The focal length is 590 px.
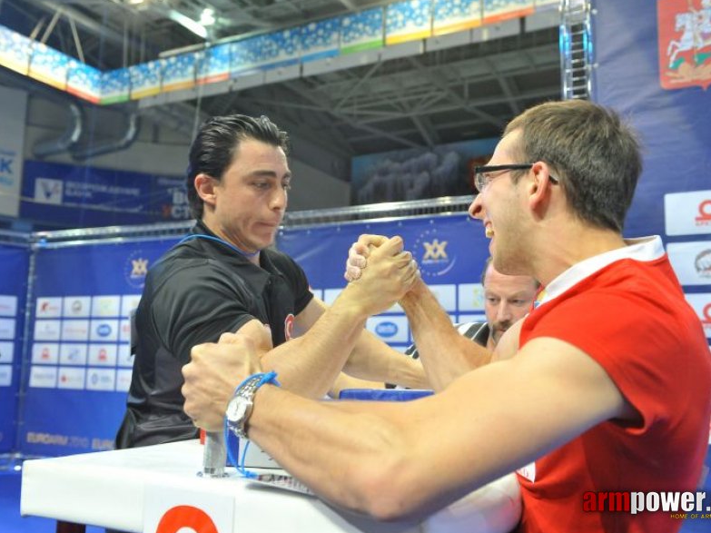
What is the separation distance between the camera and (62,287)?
617 cm

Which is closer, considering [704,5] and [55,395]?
[704,5]

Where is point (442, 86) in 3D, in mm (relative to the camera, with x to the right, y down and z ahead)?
(1616, -3329, 10923)

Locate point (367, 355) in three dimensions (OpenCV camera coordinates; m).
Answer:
(0.04, 0.31, 2.08)

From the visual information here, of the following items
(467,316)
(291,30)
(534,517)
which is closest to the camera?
(534,517)

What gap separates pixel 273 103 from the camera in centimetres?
1183

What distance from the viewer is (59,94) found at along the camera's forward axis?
9.38 m

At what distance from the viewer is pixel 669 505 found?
914mm

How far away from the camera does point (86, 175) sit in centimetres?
1042

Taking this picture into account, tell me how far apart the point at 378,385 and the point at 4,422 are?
5.05 metres

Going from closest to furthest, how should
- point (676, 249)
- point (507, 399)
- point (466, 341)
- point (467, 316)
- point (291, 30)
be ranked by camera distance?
1. point (507, 399)
2. point (466, 341)
3. point (676, 249)
4. point (467, 316)
5. point (291, 30)

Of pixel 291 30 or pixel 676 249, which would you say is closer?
pixel 676 249

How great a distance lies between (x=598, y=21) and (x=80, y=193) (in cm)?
952

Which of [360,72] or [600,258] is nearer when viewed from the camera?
[600,258]

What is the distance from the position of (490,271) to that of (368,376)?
3.49 feet

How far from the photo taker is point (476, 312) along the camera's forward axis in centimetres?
417

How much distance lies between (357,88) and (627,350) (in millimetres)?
10913

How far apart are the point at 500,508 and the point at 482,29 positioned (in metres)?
6.88

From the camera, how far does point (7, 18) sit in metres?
8.40

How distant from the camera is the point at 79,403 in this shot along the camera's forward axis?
5.87m

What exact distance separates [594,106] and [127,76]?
31.9 feet

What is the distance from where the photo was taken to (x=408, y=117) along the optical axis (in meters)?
12.6

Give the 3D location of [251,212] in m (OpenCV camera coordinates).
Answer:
(-0.34, -0.18, 1.94)
